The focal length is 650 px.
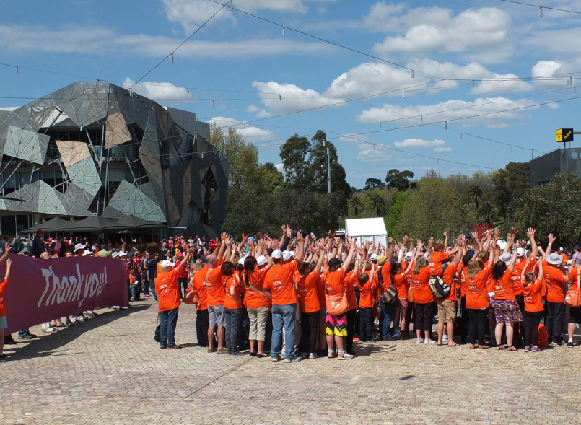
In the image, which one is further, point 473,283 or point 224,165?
point 224,165

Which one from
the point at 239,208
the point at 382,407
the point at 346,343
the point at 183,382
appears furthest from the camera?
the point at 239,208

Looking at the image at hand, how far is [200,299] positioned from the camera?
11793mm

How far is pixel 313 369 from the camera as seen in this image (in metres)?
9.97

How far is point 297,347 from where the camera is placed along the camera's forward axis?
447 inches

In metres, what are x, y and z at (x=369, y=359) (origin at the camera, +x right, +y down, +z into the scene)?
(1.30, 2.44, 10.69)

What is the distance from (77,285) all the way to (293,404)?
357 inches

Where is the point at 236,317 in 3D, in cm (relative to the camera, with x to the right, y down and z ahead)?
(-93, 181, 1114)

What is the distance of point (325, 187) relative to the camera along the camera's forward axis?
72.1 metres

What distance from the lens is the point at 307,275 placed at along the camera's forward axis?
10810mm

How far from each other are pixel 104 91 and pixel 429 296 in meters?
38.1

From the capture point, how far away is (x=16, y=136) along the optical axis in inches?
1832

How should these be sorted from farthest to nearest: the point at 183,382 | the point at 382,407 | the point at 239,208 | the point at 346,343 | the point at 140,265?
1. the point at 239,208
2. the point at 140,265
3. the point at 346,343
4. the point at 183,382
5. the point at 382,407

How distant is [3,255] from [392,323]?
7.65m

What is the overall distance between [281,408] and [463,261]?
19.1ft

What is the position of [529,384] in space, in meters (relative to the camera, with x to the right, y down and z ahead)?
(3.21, 2.32, 8.67)

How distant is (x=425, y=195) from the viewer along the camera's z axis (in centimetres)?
5440

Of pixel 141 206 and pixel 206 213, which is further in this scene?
pixel 206 213

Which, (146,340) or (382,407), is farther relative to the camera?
(146,340)

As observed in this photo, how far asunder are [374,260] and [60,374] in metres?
6.37

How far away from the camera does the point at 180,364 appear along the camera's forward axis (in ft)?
34.3

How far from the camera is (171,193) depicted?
51306 millimetres

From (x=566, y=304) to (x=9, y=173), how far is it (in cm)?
4422
